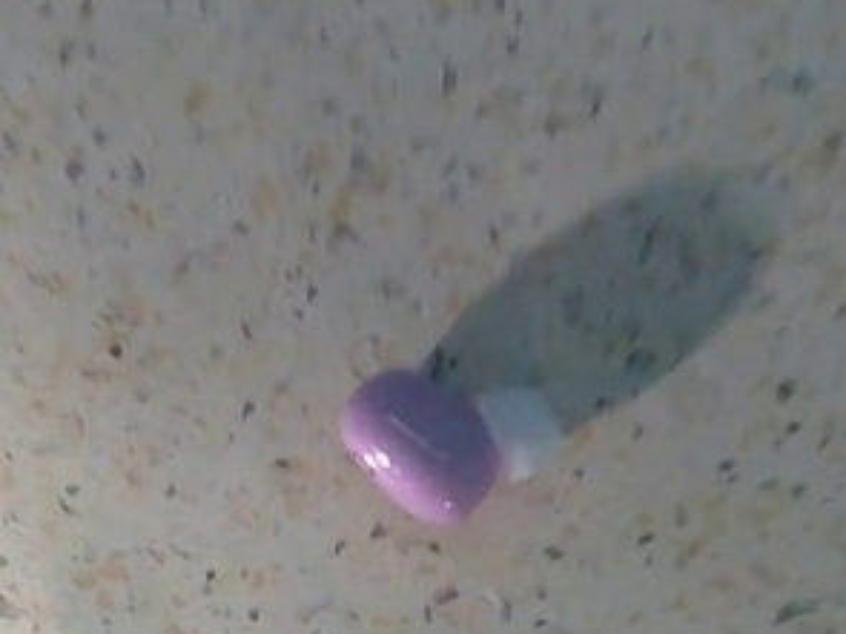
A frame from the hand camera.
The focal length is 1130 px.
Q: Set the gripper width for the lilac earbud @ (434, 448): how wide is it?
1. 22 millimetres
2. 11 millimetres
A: 1
